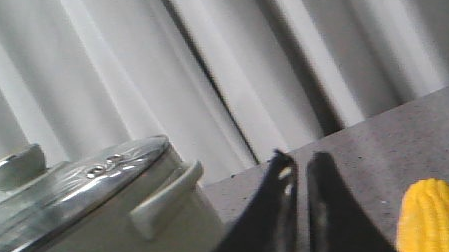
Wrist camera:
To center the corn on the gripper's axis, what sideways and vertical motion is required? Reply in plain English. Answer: That's 8.0 cm to the right and 12.5 cm down.
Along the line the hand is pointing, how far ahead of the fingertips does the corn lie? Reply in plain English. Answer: 12.4 cm forward.
